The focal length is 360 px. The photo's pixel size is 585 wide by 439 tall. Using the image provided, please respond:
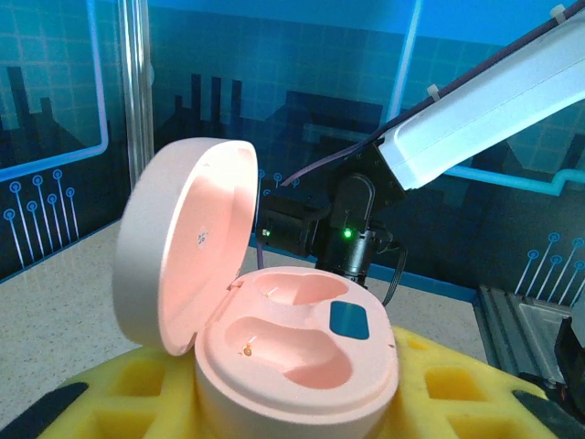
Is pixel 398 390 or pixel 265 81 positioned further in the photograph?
pixel 265 81

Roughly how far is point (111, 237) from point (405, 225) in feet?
1.836

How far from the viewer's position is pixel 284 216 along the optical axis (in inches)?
14.87

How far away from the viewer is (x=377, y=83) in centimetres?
59.2

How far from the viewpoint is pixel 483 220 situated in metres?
0.620

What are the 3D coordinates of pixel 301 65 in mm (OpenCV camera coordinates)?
(15, -267, 617)

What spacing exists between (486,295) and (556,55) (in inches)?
19.52

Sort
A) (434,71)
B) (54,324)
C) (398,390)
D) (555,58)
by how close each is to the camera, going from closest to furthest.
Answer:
(398,390) < (555,58) < (54,324) < (434,71)

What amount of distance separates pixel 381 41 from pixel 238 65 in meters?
0.256

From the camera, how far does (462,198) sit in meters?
0.617

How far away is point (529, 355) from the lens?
510 millimetres

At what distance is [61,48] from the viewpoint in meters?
0.558

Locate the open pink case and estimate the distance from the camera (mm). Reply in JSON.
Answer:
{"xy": [302, 361], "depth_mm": 69}

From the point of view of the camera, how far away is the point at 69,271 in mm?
570

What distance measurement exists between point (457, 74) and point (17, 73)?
0.657 meters

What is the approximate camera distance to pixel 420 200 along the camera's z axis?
0.640 meters

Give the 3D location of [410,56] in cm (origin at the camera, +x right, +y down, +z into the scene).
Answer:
(18.9, -25.9, 56.3)

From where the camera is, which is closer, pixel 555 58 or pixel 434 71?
pixel 555 58
